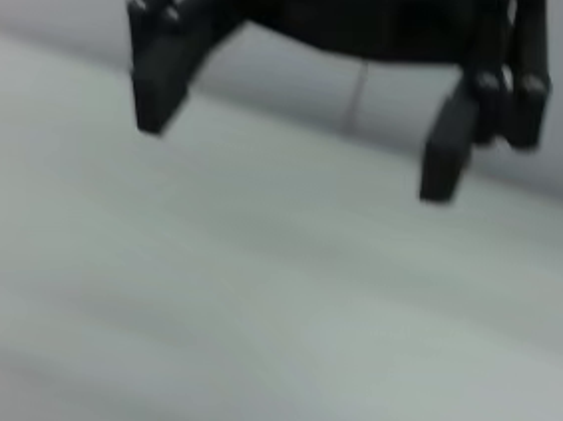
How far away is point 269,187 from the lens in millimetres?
767

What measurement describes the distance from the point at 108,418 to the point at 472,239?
1.212ft

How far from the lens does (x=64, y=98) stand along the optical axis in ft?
2.686

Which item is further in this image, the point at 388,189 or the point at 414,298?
the point at 388,189

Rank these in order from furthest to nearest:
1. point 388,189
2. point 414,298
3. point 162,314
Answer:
1. point 388,189
2. point 414,298
3. point 162,314

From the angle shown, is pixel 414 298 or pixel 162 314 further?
pixel 414 298

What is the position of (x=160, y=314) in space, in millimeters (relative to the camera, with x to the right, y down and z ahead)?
(-57, 49, 562)

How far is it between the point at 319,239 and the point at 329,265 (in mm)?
34

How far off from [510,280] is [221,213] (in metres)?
0.177

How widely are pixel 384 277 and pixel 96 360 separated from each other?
22.5 centimetres

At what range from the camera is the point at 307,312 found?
610mm

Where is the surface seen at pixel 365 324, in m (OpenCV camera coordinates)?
(0.042, 0.058, 0.618)

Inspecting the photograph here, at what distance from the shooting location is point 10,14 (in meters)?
0.920

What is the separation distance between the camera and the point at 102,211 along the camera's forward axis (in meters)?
0.659

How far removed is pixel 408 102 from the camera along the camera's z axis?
0.922m

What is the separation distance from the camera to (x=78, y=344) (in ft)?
1.691

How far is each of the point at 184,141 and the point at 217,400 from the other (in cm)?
32.5

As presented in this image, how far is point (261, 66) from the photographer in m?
0.920

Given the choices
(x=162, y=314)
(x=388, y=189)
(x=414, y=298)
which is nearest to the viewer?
(x=162, y=314)

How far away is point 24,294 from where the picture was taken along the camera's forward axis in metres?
0.544

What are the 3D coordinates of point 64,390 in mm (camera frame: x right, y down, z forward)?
(-87, 72, 478)

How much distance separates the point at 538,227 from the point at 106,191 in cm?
31.6
